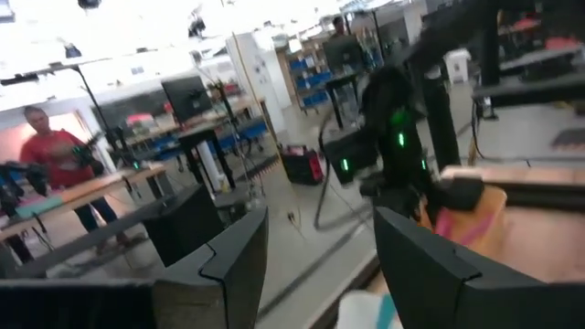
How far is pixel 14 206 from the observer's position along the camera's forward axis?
2256mm

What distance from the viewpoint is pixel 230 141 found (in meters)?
3.74

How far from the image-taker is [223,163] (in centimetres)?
357.1

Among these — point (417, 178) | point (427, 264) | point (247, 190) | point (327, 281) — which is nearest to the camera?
point (427, 264)

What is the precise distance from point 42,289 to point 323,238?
2.31m

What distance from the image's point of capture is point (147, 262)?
2682mm

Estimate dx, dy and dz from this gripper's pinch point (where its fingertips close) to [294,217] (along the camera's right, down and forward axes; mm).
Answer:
(-13, 449, 2626)

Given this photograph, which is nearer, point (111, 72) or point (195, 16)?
point (111, 72)

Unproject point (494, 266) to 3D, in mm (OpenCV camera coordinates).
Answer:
(43, 21, 63)

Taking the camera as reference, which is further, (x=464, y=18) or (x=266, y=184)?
(x=266, y=184)

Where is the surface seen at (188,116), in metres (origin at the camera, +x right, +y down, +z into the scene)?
(-1.080, -0.515, 3.002)

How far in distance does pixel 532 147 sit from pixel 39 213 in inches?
155.15

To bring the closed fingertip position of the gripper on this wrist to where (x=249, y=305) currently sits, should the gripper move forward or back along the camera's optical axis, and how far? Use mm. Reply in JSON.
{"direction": "back", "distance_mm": 31}

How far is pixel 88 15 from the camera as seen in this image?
3.89 metres

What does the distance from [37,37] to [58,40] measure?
20.9 cm

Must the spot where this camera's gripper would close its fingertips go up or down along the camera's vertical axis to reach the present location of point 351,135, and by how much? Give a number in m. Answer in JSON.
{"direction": "up", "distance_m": 0.064}

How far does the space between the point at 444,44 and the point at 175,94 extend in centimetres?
287.1

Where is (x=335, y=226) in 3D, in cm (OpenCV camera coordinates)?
(32.0, 47.3, 237.8)

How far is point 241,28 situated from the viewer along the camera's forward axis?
5.05 m

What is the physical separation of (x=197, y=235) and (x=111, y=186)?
29.84 inches

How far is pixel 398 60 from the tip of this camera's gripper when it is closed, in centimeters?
32.8

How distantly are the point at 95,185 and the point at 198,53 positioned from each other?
3248 mm

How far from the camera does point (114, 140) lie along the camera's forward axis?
283.2cm

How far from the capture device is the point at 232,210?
3.20 meters

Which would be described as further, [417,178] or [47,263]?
[47,263]

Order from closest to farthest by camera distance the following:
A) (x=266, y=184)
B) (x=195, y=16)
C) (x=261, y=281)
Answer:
(x=261, y=281) → (x=266, y=184) → (x=195, y=16)

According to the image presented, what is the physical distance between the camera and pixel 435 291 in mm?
67
